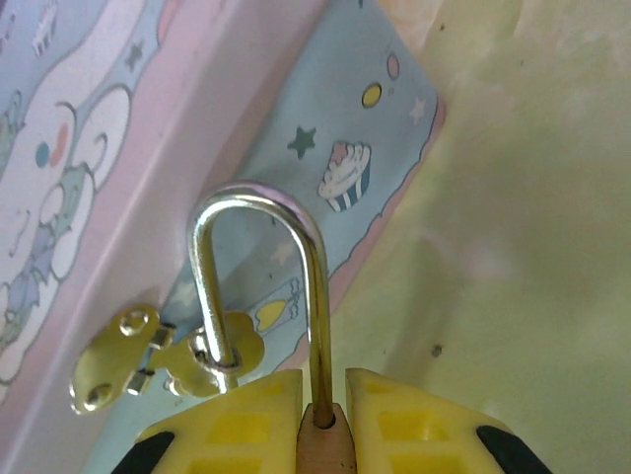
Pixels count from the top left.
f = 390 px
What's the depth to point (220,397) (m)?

0.077

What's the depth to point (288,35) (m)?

0.057

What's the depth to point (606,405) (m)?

0.077

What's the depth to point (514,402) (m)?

0.086

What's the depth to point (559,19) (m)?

0.097

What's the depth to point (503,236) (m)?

0.095

